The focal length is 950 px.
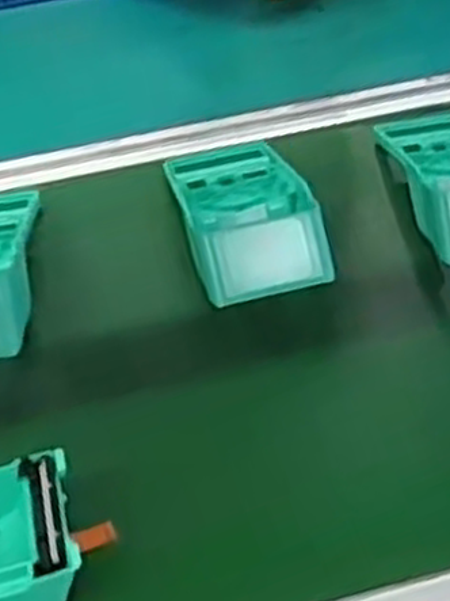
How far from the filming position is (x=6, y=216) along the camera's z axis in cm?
69.8

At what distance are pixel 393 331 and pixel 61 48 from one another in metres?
0.500

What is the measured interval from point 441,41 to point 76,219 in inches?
18.02

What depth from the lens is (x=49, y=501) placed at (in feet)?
1.509

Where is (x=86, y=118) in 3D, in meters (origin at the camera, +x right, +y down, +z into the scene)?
(-0.137, -0.180, 0.963)

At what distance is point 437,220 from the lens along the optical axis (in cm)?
60.2

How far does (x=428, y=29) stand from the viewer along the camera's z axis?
0.958m

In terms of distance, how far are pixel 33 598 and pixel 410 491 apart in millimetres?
293

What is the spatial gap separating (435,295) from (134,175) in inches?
10.22

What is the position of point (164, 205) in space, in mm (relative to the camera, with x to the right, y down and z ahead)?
(-43, -68, 693)

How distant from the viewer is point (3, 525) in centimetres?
47.6

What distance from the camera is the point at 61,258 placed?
0.675 meters

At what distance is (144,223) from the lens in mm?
683

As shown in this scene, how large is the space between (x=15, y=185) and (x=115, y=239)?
13.1 cm

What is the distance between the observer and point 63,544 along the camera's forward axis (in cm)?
43.9

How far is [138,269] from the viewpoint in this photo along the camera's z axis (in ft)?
2.103

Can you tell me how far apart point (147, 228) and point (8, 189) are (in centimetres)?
14.1

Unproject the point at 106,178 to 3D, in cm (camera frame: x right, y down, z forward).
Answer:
(-9.0, -9.4, 74.5)
